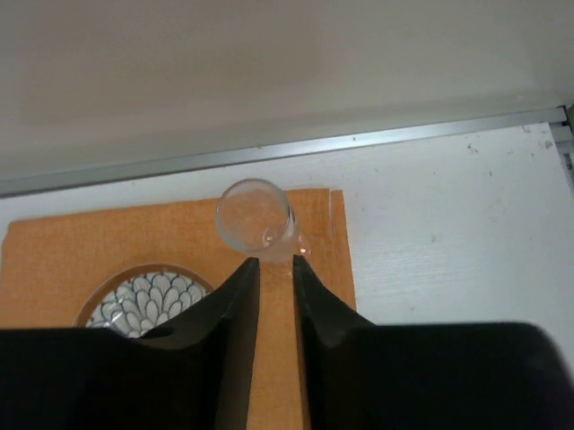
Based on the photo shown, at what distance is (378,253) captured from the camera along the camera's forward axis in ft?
1.481

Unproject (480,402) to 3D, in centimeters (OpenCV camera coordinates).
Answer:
(1.6, 1.6, 2.9)

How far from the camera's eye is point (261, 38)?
0.292 metres

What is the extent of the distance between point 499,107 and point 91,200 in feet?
1.853

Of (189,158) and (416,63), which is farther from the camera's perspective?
(189,158)

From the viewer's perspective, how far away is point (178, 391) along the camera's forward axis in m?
0.049

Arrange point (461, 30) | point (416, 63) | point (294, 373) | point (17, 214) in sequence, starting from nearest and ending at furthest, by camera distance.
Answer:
1. point (461, 30)
2. point (416, 63)
3. point (294, 373)
4. point (17, 214)

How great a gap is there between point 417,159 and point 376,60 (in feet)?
0.609

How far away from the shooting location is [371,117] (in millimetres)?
455

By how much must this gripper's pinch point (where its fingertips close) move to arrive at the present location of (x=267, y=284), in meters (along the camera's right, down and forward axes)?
(-0.021, 0.064, 0.292)

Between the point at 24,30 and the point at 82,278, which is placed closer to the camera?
the point at 24,30

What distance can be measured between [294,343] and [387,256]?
158 millimetres

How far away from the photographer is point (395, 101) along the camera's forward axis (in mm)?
421

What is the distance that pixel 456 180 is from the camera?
47.1 centimetres

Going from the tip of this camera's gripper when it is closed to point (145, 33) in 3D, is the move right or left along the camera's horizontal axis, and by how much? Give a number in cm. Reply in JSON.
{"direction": "left", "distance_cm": 10.6}

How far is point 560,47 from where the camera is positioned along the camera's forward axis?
34.4 centimetres

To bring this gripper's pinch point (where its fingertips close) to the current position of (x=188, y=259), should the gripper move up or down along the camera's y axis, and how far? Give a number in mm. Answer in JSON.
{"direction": "down", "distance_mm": 34}

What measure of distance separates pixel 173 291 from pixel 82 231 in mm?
155

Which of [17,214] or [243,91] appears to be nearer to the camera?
[243,91]

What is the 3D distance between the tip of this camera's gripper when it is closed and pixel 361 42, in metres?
0.245

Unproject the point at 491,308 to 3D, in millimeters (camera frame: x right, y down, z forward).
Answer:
(247, 111, 428)

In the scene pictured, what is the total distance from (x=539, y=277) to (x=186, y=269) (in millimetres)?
432

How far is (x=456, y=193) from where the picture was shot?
467 mm

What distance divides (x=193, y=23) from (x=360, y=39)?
0.462 feet

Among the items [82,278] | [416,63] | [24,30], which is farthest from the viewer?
[82,278]

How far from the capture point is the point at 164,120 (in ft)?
1.338

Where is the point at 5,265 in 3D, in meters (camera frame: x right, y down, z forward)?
(-0.372, 0.063, 0.461)
